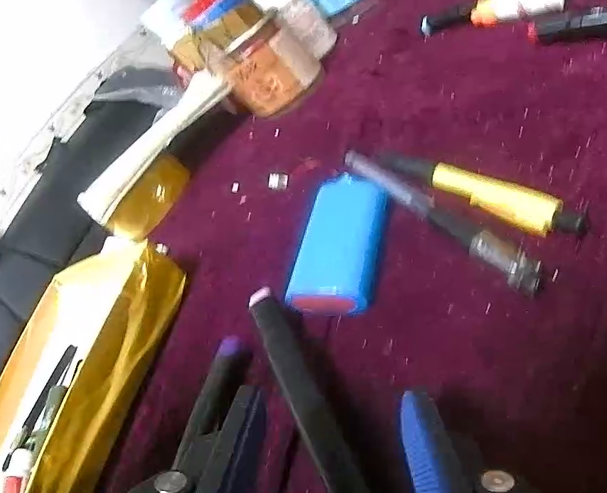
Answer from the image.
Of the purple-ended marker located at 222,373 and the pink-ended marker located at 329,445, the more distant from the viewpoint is the purple-ended marker.
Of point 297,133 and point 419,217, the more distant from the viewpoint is point 297,133.
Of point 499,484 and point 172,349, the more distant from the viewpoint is point 172,349.
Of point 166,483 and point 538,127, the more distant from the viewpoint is point 538,127.
